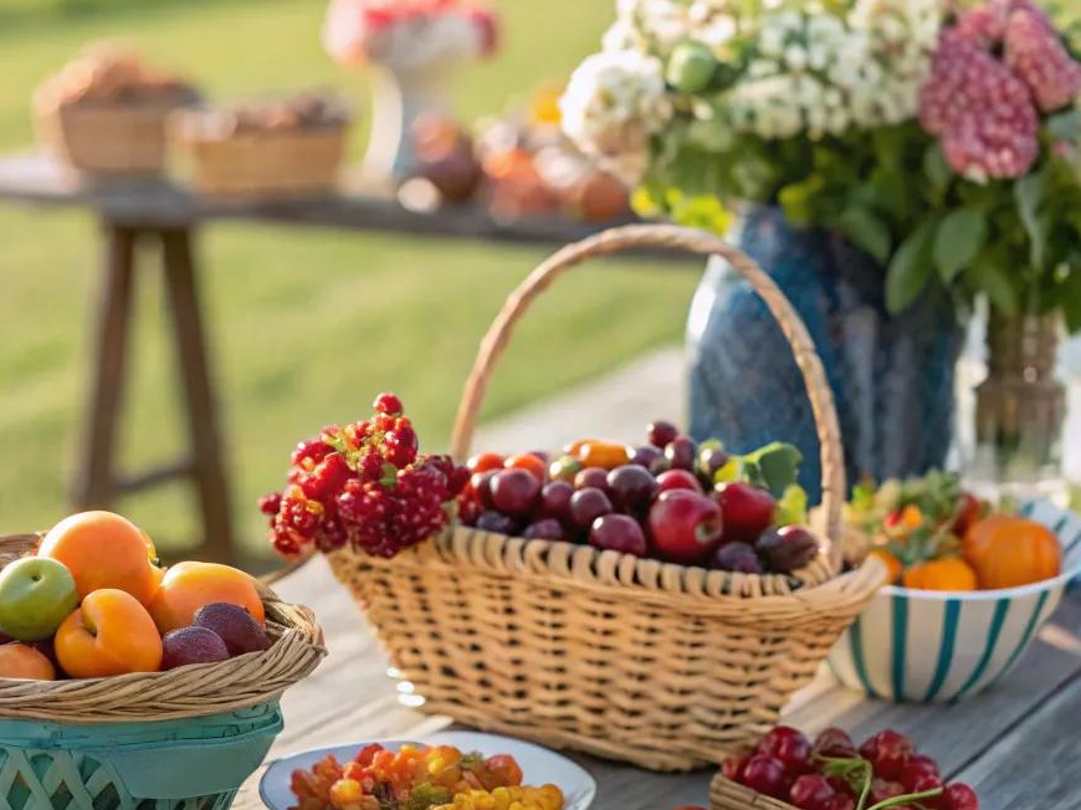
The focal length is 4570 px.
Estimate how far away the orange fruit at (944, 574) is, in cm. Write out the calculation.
Endpoints: (901, 577), (976, 577)
Actual size: about 4.7 cm
Size in pixels = 976 - 901 = 75 px
Depth = focal length * actual size / size in pixels = 4570 * 4.7 / 75 = 286.4 cm
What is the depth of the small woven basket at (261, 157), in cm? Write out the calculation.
Endpoints: (175, 156), (345, 162)
Actual size: about 17.6 cm
Size in pixels = sqrt((345 - 175)^2 + (162 - 156)^2) = 170 px
Depth = focal length * actual size / size in pixels = 4570 * 17.6 / 170 = 473.1 cm
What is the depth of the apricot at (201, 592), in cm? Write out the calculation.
Endpoints: (150, 605), (261, 596)
Actual size: about 6.1 cm
Size in pixels = sqrt((261 - 150)^2 + (605 - 596)^2) = 111 px
Depth = focal length * actual size / size in pixels = 4570 * 6.1 / 111 = 251.1 cm
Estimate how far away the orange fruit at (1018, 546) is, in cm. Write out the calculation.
Endpoints: (961, 551), (1062, 551)
Actual size: about 6.2 cm
Size in pixels = 1062 - 961 = 101 px
Depth = focal length * actual size / size in pixels = 4570 * 6.2 / 101 = 280.5 cm
